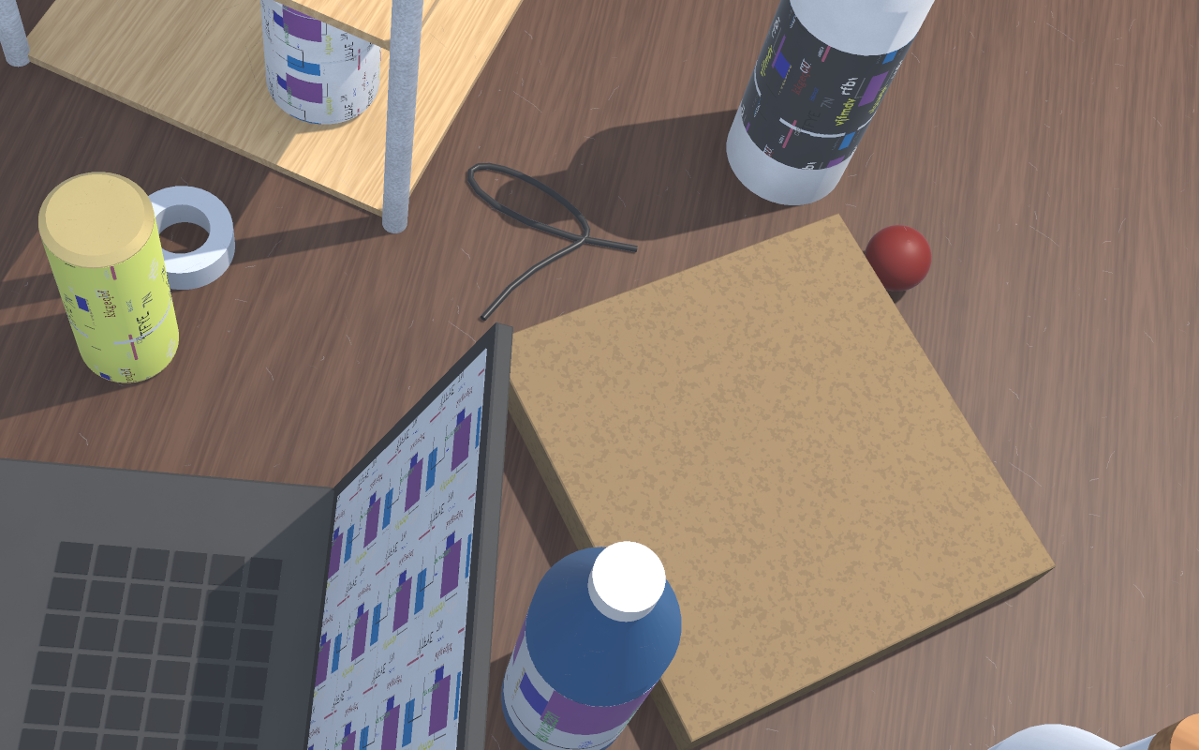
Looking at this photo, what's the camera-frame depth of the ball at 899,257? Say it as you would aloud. ninety centimetres
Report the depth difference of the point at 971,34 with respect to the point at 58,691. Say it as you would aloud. twenty-nine centimetres
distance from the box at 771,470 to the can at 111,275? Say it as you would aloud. thirty-six centimetres
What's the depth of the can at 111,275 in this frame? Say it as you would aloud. seventy-three centimetres
